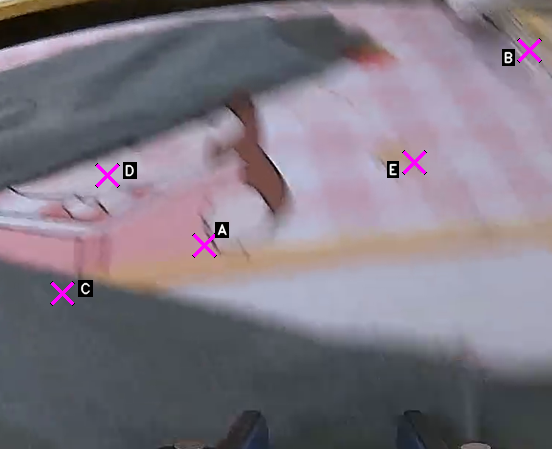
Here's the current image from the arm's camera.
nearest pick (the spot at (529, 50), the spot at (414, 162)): the spot at (414, 162)
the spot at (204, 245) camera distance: 10in
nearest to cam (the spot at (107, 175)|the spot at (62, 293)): the spot at (62, 293)
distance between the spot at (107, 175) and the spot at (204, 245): 3in
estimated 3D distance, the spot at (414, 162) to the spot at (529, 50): 7in
